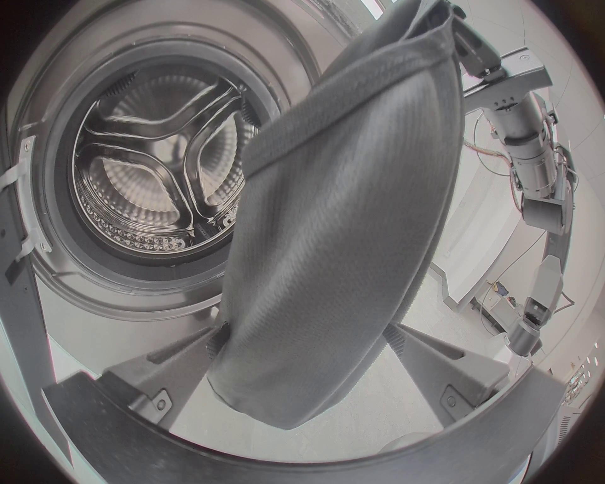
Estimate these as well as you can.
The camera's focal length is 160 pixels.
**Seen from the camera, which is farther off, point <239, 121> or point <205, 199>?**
point <205, 199>

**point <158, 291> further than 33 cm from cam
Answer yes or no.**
no

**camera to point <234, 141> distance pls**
Estimated at 41.5 cm.

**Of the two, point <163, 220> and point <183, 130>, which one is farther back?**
Point <163, 220>, by depth.

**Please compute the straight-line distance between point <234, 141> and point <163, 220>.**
Looks like 31.9 cm.

